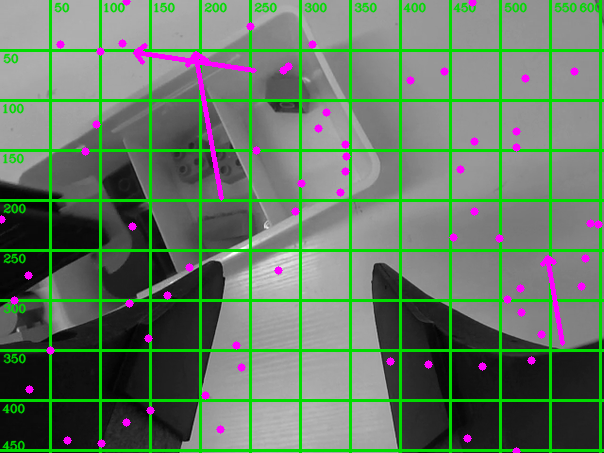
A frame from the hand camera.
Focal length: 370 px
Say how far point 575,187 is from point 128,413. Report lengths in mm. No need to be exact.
347 mm.
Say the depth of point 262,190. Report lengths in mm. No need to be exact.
307 mm.
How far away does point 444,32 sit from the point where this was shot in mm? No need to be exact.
324 mm.
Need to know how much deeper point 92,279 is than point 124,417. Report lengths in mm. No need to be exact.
246 mm.
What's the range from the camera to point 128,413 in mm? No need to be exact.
75 mm.
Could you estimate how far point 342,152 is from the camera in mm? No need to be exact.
335 mm.
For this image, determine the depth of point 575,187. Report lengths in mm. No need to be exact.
300 mm.
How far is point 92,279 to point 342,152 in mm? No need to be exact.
246 mm.
